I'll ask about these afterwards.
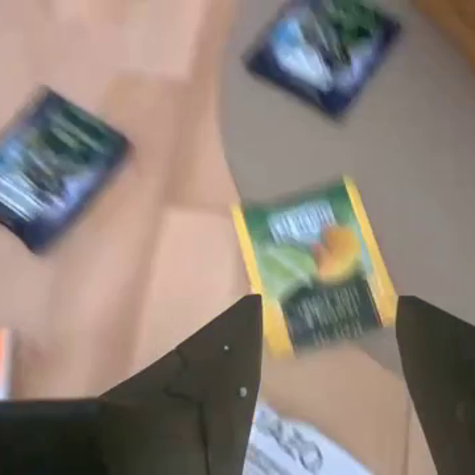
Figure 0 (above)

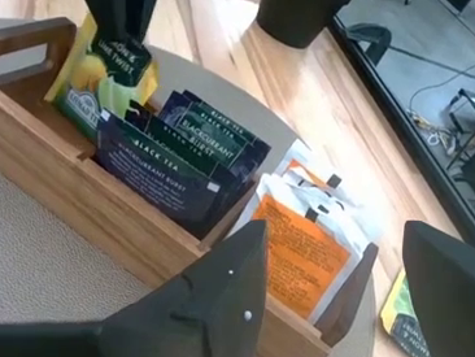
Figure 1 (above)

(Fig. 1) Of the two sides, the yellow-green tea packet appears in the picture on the left.
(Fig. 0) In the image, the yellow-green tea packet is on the right.
